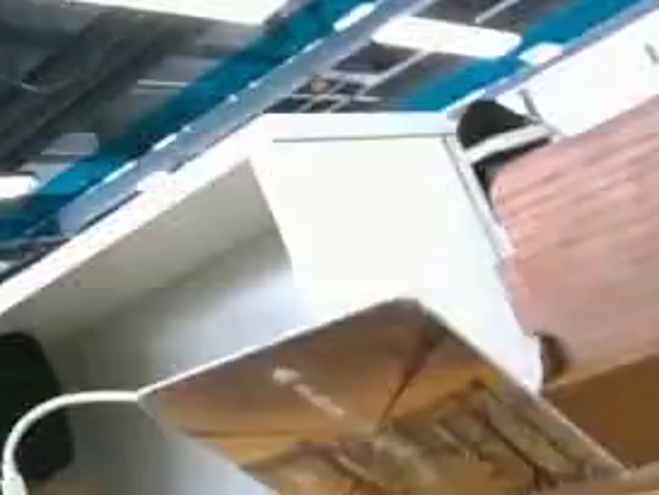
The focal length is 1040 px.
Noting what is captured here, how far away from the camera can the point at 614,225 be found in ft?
0.928

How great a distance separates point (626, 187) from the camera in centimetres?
28.2

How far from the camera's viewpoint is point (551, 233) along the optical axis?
0.956 ft

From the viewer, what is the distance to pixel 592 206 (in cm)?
28.6

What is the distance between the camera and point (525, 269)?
29.5cm

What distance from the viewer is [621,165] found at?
282mm
